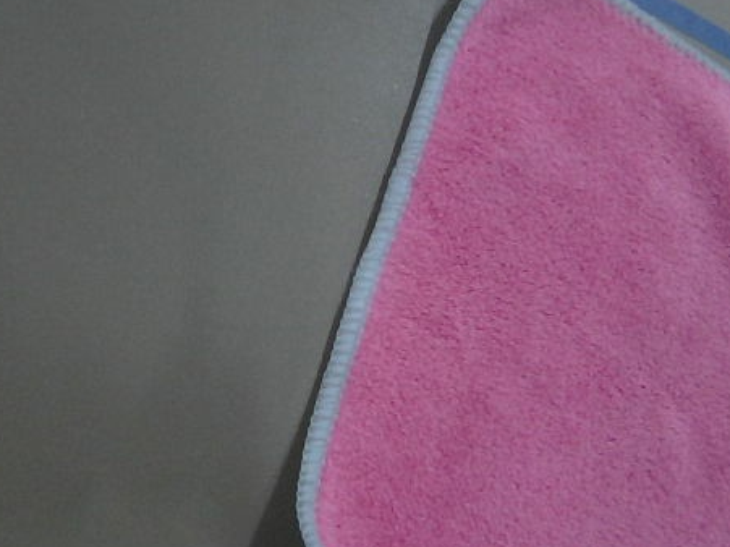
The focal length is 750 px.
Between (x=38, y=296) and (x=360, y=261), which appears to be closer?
(x=38, y=296)

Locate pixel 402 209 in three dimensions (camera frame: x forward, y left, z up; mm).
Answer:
(212, -10, 18)

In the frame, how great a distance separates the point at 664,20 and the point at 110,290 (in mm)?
208

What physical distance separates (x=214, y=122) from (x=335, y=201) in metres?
0.039

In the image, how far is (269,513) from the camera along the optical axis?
0.610ft

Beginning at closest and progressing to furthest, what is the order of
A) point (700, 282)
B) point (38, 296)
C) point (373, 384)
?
point (38, 296)
point (373, 384)
point (700, 282)

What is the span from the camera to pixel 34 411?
0.169m

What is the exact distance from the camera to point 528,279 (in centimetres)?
22.3

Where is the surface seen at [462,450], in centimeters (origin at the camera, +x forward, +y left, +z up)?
(20.5, -2.6, -4.8)

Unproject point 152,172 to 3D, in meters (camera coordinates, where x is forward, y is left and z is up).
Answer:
(0.189, 0.054, 0.026)

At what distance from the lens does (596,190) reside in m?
0.239

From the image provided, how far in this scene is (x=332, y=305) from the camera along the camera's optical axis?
202 mm

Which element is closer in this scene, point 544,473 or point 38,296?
point 38,296

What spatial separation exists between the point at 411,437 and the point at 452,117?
0.305 feet

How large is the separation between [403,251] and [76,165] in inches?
3.50

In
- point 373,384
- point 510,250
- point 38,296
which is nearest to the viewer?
point 38,296

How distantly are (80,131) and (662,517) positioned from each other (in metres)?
0.196

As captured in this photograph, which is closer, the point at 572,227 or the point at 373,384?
the point at 373,384

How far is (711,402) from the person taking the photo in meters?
0.240

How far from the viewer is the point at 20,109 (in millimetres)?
178

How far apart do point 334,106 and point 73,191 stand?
0.075m

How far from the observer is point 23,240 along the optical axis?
0.174m

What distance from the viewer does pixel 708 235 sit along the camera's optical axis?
25.2 cm
